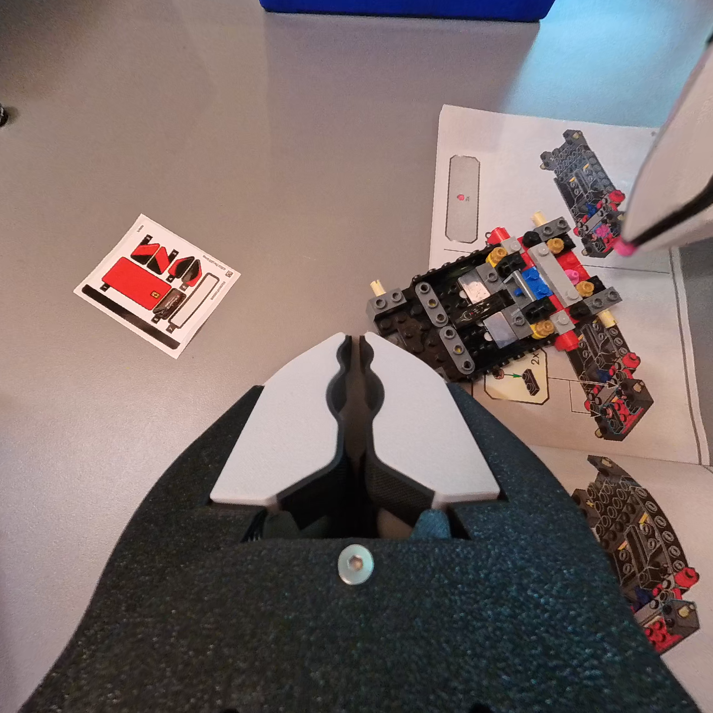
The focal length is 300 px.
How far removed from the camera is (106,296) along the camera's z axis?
0.152m

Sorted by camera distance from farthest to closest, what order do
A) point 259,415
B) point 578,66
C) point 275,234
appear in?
point 578,66
point 275,234
point 259,415

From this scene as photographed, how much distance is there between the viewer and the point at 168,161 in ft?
0.561

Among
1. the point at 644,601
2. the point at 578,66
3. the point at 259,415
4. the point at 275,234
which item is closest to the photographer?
the point at 259,415

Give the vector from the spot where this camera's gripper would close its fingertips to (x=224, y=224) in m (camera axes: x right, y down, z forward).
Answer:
(-0.071, -0.063, 0.018)

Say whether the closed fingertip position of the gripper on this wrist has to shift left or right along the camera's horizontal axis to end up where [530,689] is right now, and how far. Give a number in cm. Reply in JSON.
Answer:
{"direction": "right", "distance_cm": 2.2}

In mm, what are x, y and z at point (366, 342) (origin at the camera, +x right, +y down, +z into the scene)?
(4, -5, 119)

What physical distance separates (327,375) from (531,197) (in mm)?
158

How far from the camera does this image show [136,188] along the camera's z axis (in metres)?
0.167

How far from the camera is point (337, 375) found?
0.100 meters

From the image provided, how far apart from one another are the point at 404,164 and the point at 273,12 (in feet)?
0.483

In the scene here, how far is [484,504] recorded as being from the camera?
0.205 ft

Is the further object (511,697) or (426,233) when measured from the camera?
(426,233)

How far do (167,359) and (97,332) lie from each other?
0.039 meters

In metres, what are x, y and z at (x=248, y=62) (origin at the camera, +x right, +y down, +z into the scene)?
(-0.068, -0.186, 0.189)

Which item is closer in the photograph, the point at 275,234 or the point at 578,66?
the point at 275,234

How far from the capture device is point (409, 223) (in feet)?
0.535

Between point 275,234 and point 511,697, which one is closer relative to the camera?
point 511,697

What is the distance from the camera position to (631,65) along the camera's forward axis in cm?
18.9

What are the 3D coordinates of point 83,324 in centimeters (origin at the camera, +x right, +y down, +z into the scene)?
(-13.6, -1.6, 14.9)

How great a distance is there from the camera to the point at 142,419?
0.139 m

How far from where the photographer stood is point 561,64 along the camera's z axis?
0.189m

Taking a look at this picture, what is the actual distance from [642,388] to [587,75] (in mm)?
197

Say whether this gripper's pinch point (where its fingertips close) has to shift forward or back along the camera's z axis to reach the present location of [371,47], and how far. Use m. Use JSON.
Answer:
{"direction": "forward", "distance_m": 0.048}

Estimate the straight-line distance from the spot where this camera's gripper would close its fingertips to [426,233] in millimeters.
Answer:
72

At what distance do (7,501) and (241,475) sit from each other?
144 millimetres

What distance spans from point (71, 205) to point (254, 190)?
100 mm
